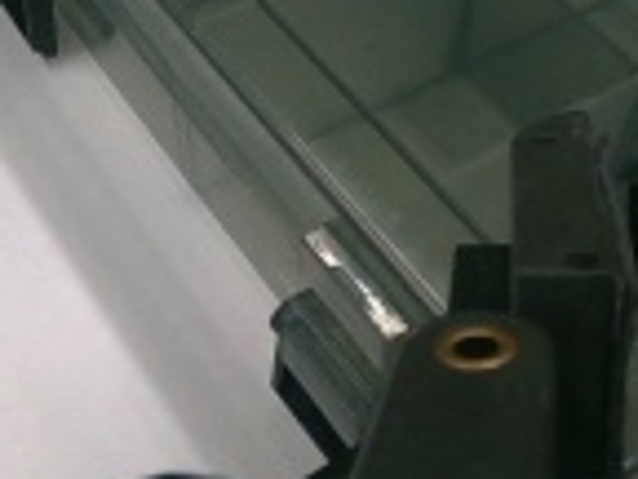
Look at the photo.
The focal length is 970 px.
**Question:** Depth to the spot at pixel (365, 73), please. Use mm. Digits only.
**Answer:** 198

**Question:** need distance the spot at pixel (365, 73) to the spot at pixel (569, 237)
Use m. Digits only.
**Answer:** 0.125

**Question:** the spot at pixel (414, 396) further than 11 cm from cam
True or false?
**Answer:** False.

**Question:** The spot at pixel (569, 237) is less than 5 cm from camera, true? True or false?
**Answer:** False.

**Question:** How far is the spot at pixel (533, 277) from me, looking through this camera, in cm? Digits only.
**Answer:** 7.4

